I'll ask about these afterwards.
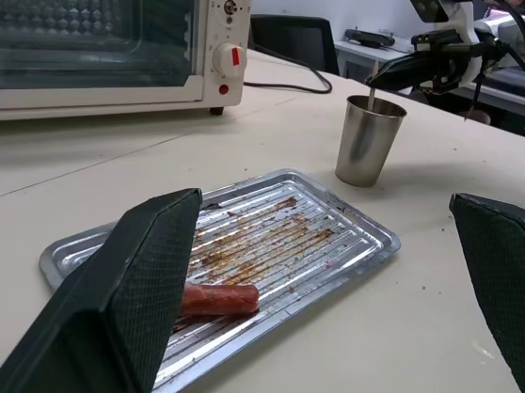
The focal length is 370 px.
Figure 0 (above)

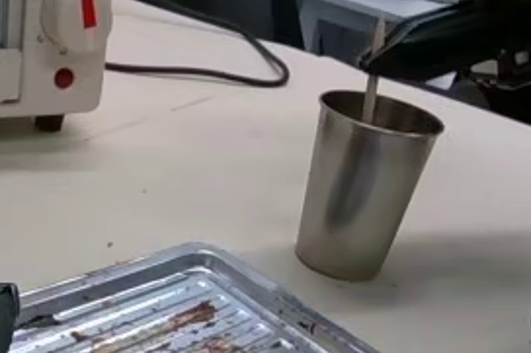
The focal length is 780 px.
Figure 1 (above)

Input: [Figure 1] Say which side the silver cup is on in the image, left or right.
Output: Right
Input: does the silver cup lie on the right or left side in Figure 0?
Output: Right
